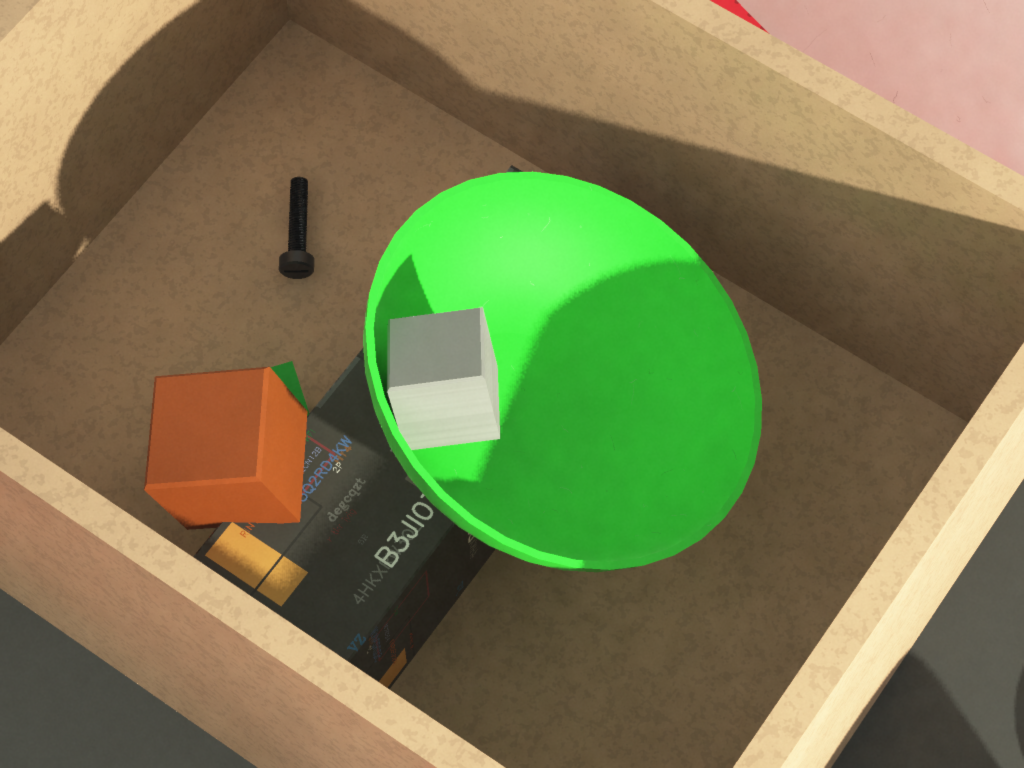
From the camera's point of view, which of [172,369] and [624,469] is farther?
[172,369]

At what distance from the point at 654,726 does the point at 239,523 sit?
7.24 inches

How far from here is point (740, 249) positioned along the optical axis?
1035mm

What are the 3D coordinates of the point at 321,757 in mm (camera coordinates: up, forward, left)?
(-134, 887, 68)

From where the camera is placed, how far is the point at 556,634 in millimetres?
992

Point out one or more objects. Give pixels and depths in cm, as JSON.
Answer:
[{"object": "bolt", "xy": [296, 252], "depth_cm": 105.3}]

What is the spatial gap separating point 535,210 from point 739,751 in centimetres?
22.7

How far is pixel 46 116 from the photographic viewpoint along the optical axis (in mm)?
980

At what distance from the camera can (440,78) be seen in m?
1.080

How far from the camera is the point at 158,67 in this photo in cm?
104.0

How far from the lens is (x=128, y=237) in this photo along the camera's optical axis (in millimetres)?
1075

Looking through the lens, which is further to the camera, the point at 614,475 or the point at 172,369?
the point at 172,369

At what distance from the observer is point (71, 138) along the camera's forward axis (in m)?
1.007

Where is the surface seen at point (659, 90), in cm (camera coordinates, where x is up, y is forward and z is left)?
(11.6, 97.4, -5.8)

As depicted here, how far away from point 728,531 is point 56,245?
0.308 metres

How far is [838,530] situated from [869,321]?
0.087 m

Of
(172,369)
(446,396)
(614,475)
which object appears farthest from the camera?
(172,369)

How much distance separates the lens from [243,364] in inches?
41.21
